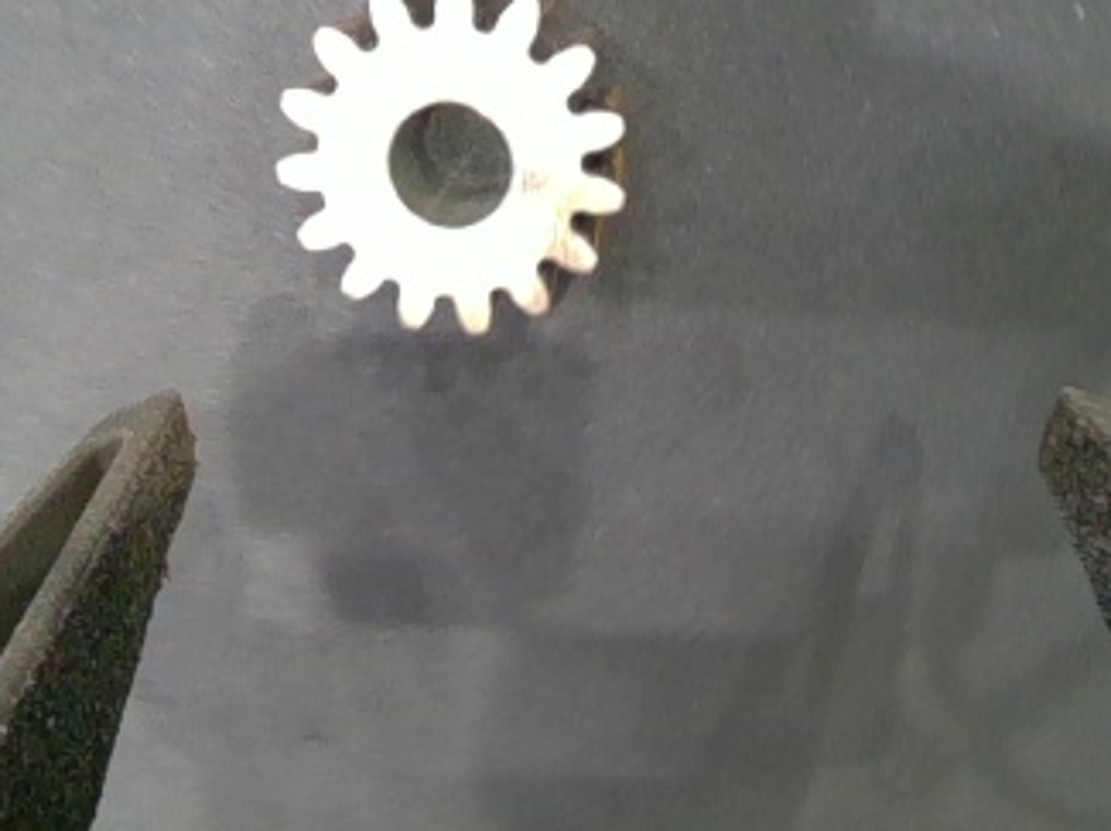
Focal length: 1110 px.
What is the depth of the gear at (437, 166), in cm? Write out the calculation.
Actual size ≈ 3.8 cm
Opposite edges: (340, 245), (582, 49)
Size in the image = sqrt((582 - 340)^2 + (245 - 49)^2) = 311 px
Depth = focal length * actual size / size in the image = 1110 * 3.8 / 311 = 13.6 cm
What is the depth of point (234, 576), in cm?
19.1
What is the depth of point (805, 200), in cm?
15.3
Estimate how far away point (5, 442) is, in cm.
18.4
